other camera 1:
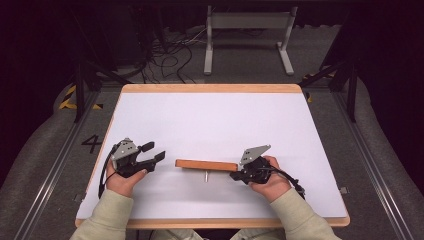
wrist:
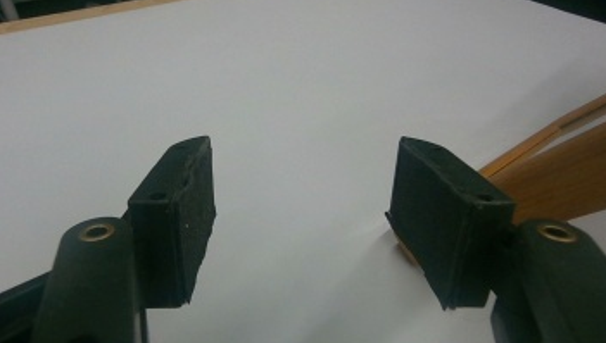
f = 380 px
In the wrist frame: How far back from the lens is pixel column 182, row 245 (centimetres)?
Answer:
~7.7 centimetres
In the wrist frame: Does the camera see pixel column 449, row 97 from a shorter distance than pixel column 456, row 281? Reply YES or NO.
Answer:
NO
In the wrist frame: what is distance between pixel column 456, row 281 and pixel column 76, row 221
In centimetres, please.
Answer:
~17.1 centimetres
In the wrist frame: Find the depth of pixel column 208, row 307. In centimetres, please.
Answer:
~15.2 centimetres
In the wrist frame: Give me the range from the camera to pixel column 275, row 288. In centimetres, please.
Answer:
~16.3 centimetres
